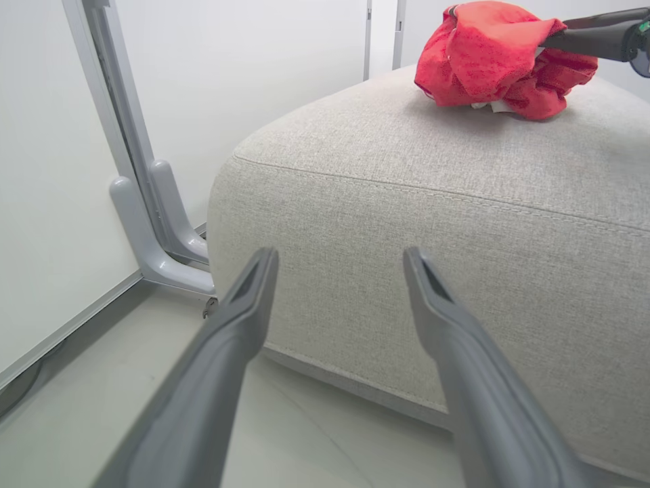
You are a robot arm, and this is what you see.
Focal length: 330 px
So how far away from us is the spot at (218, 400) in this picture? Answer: 69 millimeters
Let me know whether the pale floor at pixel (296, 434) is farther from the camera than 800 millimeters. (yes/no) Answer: No
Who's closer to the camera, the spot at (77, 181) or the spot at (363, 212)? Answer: The spot at (363, 212)
